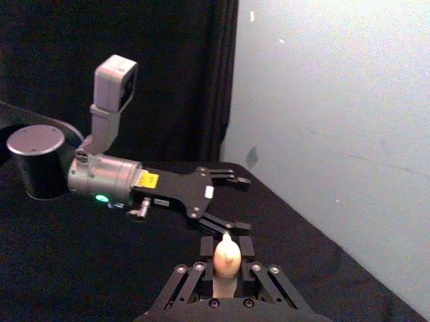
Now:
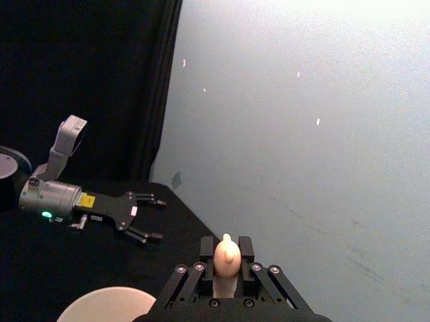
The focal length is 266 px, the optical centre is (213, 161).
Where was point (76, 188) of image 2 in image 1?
[133, 164]
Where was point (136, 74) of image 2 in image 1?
[197, 41]
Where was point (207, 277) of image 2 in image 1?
on the gripper
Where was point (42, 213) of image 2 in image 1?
[96, 197]
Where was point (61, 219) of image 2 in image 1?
[122, 205]
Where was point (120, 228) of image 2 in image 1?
[193, 215]
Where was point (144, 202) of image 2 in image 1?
[221, 181]
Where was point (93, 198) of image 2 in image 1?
[155, 176]
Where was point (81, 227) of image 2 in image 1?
[143, 215]
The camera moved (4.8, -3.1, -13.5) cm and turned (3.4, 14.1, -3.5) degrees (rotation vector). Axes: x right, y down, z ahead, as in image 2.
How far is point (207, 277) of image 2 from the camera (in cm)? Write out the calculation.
Match in image 1: it moves with the camera, so can't triangulate
Depth: about 13.1 cm
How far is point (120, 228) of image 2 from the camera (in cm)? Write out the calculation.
Match in image 1: (193, 215)
Lens distortion: small
Corrected for the turn = (193, 215) rotated by (-3.4, -14.1, 3.5) degrees = (120, 232)
Disparity in y = 232 - 228 = 4 px, too small to triangulate
Depth: about 42.1 cm
